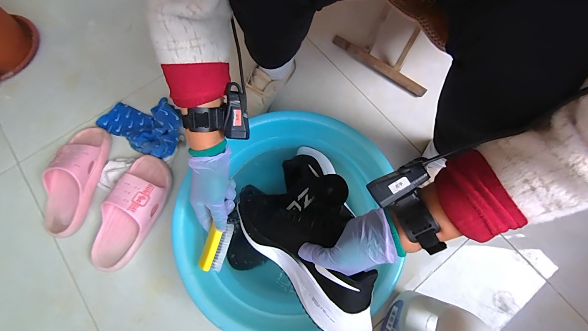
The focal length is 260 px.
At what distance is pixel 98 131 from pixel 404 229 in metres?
0.718

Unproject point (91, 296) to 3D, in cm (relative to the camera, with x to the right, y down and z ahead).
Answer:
(-42.0, 27.2, 54.5)

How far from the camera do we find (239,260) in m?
0.534

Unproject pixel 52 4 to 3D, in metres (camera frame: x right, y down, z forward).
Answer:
(-0.735, -0.490, 0.798)

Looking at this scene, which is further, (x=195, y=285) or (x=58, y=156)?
(x=58, y=156)

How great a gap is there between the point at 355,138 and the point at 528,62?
0.323m

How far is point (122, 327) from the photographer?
0.534 metres

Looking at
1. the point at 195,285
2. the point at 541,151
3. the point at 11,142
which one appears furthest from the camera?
the point at 11,142

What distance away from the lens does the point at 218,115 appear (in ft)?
1.295

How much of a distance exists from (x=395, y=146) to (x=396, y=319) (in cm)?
36.7

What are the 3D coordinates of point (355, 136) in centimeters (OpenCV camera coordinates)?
(12.2, -5.8, 51.8)

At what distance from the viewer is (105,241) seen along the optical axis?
0.566 m

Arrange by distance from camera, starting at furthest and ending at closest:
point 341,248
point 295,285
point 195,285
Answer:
point 195,285 → point 295,285 → point 341,248

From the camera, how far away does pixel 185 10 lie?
30.4 cm

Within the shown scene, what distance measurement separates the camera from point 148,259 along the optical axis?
574 mm

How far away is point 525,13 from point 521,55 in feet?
0.098

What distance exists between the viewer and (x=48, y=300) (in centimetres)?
55.3

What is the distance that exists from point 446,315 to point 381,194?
19.3 cm

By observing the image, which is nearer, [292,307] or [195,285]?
[195,285]

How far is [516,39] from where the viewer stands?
20.3 cm

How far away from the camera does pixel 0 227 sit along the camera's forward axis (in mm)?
622

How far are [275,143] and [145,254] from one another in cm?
37.7
